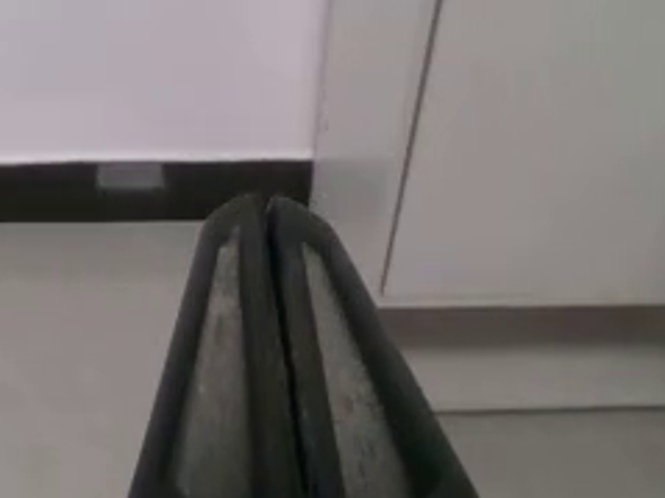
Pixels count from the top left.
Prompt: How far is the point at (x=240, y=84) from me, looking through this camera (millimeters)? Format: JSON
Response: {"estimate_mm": 730}

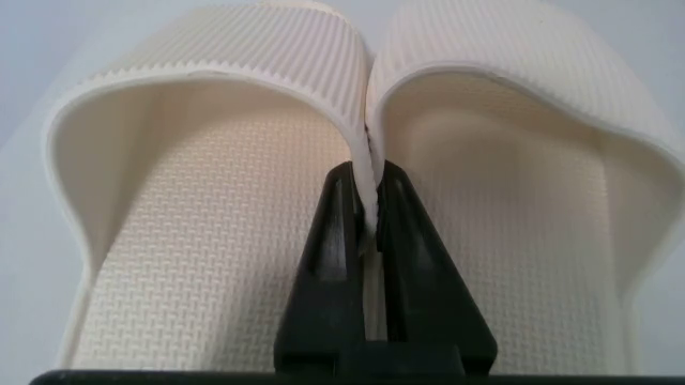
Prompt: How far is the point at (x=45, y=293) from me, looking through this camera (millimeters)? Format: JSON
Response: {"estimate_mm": 151}

